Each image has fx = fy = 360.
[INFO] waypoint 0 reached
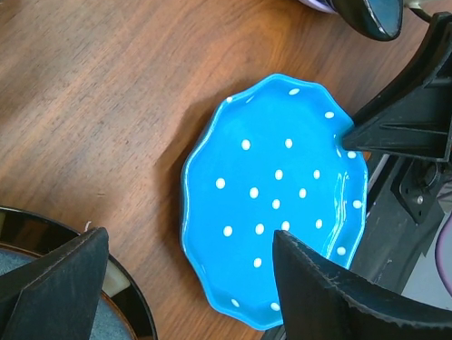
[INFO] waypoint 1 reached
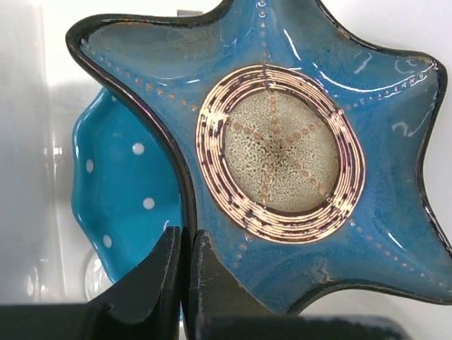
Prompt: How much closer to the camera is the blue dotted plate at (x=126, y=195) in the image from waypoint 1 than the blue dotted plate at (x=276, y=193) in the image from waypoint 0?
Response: 65 mm

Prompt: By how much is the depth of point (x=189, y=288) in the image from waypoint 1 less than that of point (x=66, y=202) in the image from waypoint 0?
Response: 122 mm

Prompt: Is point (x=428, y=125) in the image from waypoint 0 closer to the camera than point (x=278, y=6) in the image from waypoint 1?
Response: no

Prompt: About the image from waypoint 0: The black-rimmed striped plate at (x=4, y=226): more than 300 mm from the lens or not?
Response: no

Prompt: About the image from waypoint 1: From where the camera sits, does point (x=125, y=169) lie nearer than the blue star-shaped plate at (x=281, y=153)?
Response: no

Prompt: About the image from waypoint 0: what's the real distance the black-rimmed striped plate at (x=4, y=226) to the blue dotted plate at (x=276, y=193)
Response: around 195 mm

